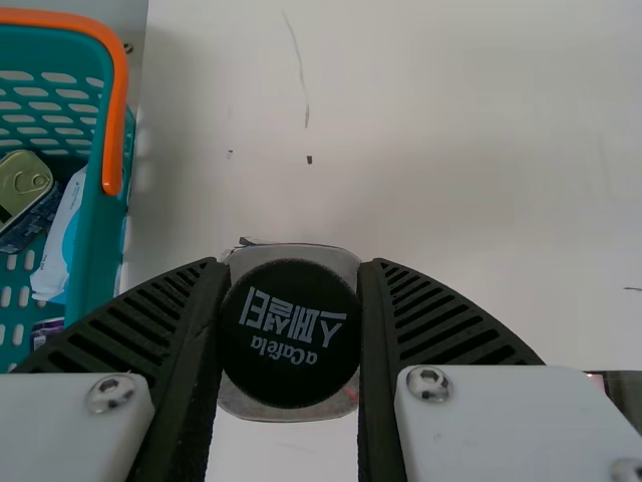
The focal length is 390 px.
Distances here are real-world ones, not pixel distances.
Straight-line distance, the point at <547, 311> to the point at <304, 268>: 24.0 cm.
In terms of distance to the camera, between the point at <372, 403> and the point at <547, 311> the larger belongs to the point at <547, 311>.
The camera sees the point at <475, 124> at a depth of 30.5 cm.
